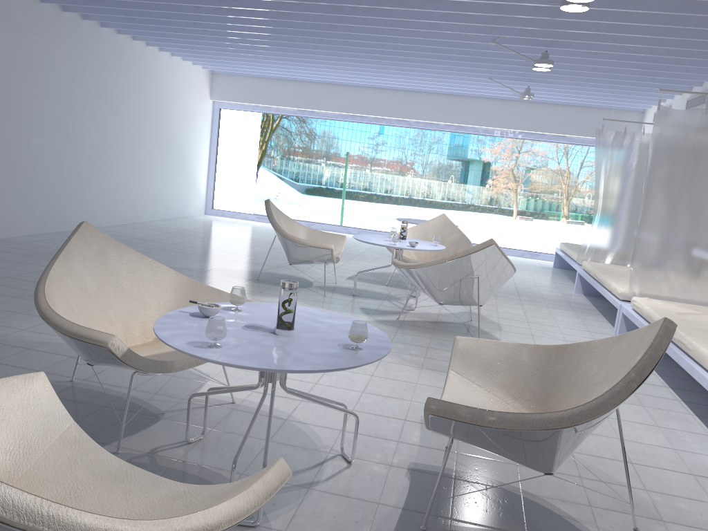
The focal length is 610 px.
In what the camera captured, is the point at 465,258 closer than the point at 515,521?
No

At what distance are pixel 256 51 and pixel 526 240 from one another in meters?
6.16

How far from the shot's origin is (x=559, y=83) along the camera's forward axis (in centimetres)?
778

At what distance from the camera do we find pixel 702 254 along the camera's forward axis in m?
4.72

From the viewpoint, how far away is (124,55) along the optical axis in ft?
26.2

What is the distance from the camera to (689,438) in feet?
9.96

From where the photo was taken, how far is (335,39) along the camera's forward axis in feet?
21.5

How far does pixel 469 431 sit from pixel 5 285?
3.92 m

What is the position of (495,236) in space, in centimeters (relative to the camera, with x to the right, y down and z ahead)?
(269, -56, 1166)

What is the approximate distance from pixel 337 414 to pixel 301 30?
498 centimetres

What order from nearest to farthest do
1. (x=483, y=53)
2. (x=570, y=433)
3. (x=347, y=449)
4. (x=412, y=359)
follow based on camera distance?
(x=570, y=433) < (x=347, y=449) < (x=412, y=359) < (x=483, y=53)

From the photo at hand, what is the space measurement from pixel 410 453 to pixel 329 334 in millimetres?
704

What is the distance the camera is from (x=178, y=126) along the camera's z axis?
379 inches

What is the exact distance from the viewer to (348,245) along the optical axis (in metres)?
8.98

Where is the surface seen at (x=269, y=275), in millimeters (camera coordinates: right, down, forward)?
(-823, 98, 6005)

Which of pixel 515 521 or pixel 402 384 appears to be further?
pixel 402 384

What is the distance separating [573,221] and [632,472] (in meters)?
9.38

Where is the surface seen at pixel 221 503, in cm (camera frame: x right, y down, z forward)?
(-25, 45, 115)

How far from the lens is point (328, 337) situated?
2.14m

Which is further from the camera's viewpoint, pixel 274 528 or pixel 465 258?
pixel 465 258

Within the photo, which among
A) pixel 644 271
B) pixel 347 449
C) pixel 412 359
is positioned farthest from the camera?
pixel 644 271

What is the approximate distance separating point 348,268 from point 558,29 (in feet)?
10.6

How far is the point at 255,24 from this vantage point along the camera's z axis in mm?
6343
